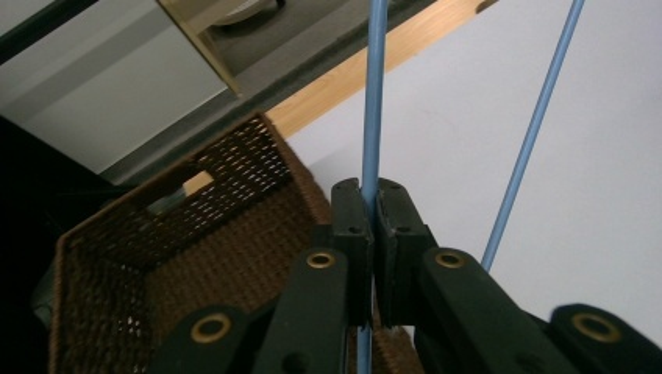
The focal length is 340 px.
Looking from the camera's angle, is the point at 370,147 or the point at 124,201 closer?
the point at 370,147

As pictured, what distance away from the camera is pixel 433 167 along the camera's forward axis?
38.6cm

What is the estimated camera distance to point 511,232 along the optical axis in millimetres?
326

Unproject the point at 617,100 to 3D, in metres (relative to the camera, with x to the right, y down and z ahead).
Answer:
(0.299, -0.091, 0.351)

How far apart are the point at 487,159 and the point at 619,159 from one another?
0.380 ft

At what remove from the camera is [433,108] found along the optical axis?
0.424m

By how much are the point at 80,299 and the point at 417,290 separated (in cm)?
38.2

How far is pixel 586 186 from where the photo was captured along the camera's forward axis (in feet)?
1.059

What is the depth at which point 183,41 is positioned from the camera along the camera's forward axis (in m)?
1.253

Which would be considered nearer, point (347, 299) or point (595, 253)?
point (347, 299)

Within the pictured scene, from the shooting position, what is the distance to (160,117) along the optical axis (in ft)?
4.587

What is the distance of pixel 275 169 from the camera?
0.417m

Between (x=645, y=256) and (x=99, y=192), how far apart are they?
1442 mm

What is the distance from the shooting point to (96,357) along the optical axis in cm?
31.5

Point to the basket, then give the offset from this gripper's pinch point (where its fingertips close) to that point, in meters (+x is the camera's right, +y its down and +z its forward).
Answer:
(117, 265), offset (-0.266, 0.087, 0.290)

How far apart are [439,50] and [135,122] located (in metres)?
1.302

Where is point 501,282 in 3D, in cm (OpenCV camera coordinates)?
(15.6, 8.8, 30.9)

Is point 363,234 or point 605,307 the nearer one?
point 363,234

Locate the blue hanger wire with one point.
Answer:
(373,102)
